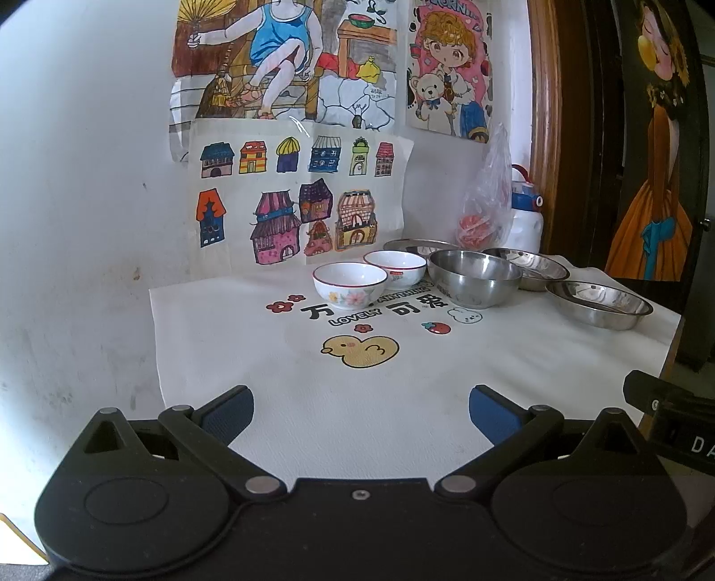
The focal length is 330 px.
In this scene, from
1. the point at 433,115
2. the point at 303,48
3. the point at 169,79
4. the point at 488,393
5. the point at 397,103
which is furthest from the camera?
the point at 433,115

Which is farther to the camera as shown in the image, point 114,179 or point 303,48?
point 303,48

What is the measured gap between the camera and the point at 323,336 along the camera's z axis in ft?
1.107

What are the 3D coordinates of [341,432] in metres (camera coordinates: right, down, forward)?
(-0.013, 0.085, 0.218)

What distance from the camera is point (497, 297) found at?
0.394 meters

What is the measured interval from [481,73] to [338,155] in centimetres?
43.1

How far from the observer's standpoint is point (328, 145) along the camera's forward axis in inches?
19.29

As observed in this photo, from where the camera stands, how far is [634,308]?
36.1 cm

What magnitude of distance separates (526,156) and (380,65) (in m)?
0.430

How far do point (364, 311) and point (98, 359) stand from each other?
42.0cm

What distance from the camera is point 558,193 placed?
661 millimetres

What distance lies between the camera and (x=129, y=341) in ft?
1.385

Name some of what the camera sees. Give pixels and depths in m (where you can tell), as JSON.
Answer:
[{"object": "deep steel bowl", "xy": [474, 278]}, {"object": "white printed cloth", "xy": [402, 393], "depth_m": 0.260}]

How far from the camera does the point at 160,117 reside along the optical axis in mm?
338

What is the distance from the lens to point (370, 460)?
196 millimetres

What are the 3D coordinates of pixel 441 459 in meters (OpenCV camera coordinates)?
(0.052, 0.098, 0.196)

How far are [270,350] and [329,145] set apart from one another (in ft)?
1.162

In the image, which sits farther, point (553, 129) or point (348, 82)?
point (553, 129)
